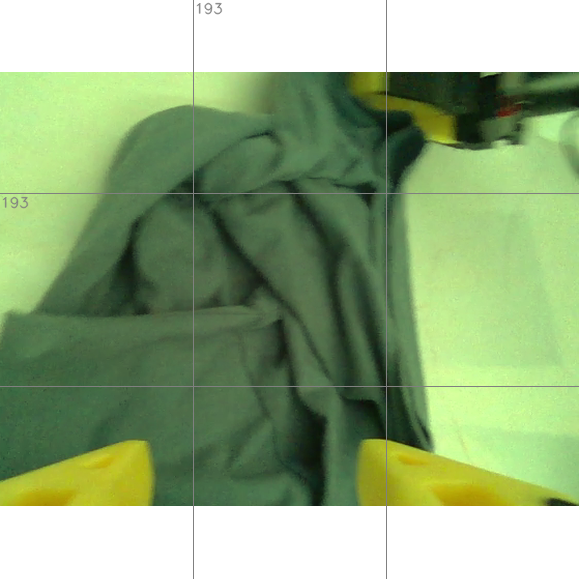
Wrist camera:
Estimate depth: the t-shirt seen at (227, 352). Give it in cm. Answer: roughly 19.1 cm
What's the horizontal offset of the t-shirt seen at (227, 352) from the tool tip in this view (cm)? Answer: left 1.2 cm
